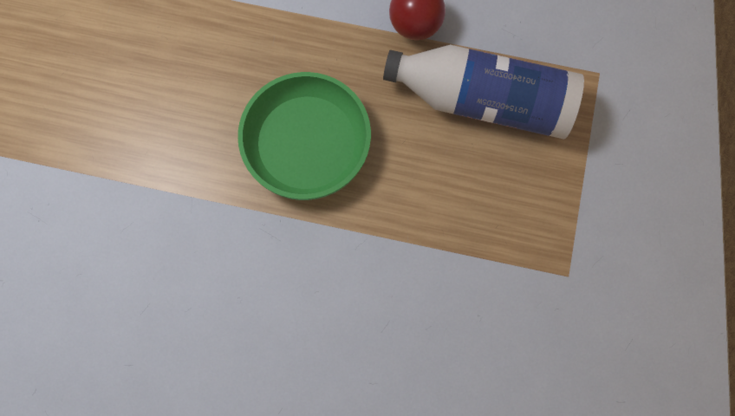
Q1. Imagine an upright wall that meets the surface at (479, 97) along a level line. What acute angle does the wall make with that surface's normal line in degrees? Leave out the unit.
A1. 43

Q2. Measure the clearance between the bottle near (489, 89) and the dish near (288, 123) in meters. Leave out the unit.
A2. 0.03

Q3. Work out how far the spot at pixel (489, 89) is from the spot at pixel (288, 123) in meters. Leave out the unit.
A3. 0.20

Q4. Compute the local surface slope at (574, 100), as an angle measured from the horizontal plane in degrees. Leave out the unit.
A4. 12

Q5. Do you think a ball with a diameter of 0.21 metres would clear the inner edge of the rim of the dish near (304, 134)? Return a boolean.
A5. false

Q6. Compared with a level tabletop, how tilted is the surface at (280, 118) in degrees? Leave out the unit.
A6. 0

